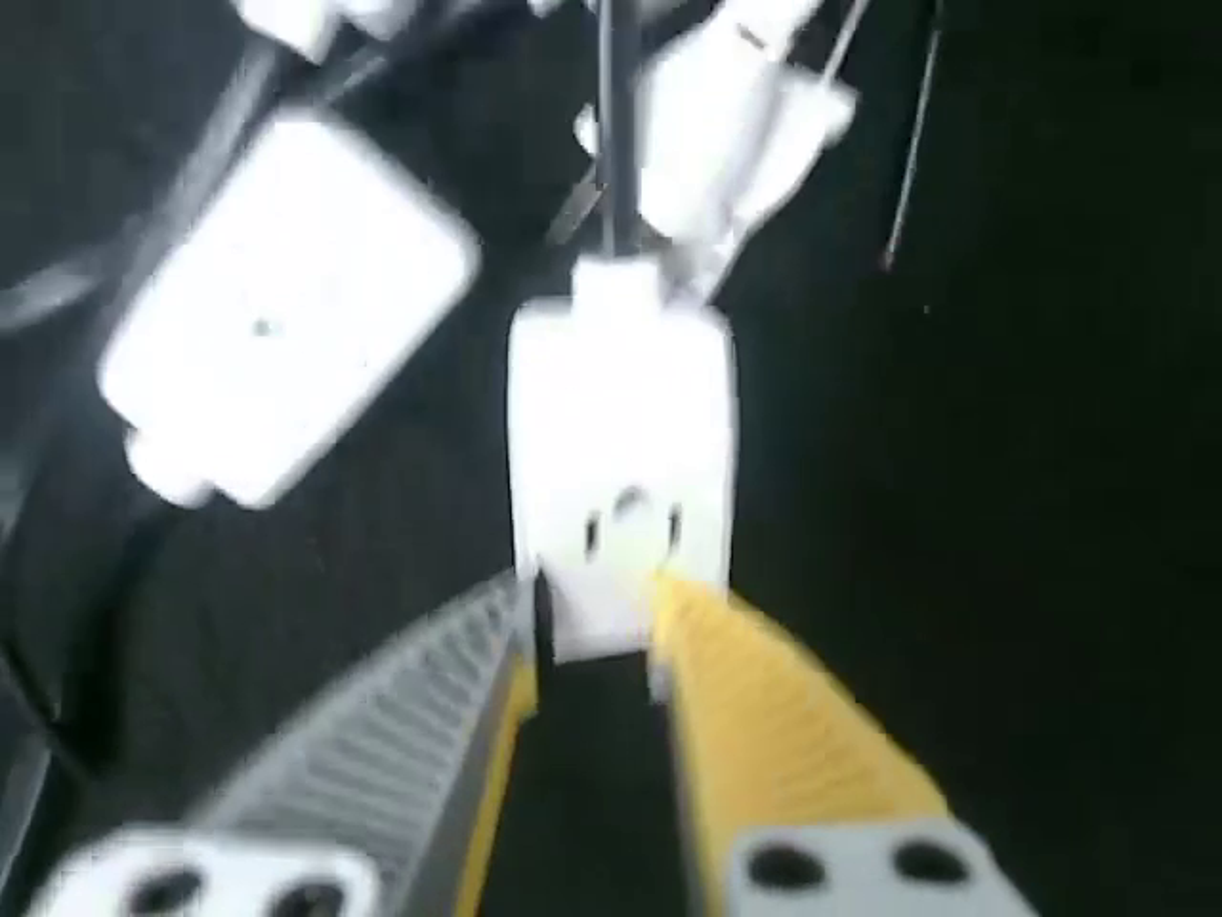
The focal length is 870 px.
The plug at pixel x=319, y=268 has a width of 2.8 centimeters.
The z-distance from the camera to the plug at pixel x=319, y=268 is 10.1 centimeters.
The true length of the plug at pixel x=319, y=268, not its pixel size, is 5.3 centimeters.
